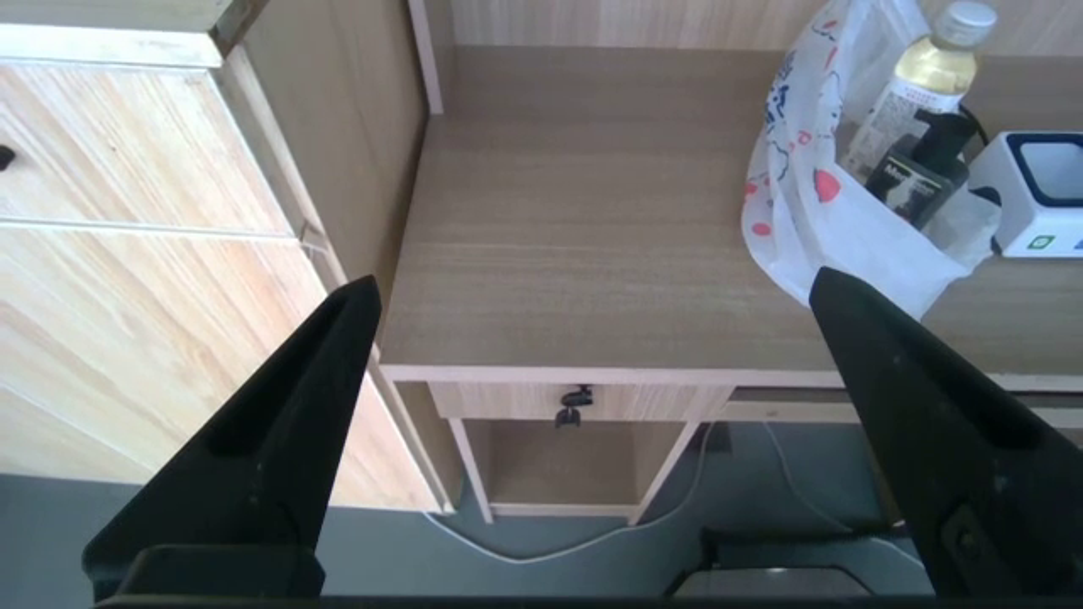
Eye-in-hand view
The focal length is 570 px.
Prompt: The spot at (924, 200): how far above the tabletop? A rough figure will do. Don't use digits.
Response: seven centimetres

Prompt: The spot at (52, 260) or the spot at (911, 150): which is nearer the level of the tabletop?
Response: the spot at (52, 260)

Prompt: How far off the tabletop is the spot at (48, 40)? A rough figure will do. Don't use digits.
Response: twenty-four centimetres

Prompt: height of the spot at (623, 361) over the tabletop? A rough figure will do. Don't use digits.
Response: zero centimetres

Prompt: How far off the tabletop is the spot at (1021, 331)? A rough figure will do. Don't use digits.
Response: zero centimetres

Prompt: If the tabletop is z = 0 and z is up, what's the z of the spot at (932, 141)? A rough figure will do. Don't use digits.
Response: twelve centimetres

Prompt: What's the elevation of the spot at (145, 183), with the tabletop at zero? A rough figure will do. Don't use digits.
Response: fifteen centimetres

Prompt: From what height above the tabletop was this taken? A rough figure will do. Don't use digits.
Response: forty centimetres

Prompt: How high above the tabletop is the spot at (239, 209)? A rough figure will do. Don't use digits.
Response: thirteen centimetres

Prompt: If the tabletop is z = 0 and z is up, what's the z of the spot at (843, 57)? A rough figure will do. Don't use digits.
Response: thirteen centimetres

